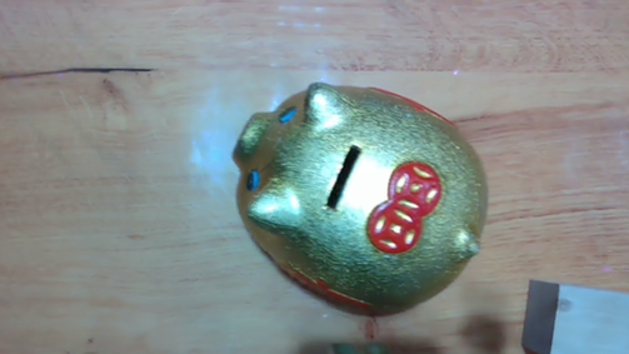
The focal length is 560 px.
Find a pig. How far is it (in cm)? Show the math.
Location: (365, 198)
Edge pixels: (244, 128), (470, 257)
Size in pixels = sqrt((470 - 244)^2 + (257 - 128)^2) = 260 px
Real size ≈ 15.3 cm
Depth = focal length * real size / size in pixels = 560 * 15.3 / 260 = 33.0 cm
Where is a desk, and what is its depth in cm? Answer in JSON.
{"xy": [41, 250], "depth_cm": 43.6}
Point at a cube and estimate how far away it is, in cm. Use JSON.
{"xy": [582, 324], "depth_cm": 36.5}
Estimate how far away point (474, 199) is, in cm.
31.4
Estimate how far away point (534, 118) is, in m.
0.415
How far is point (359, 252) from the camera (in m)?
0.306
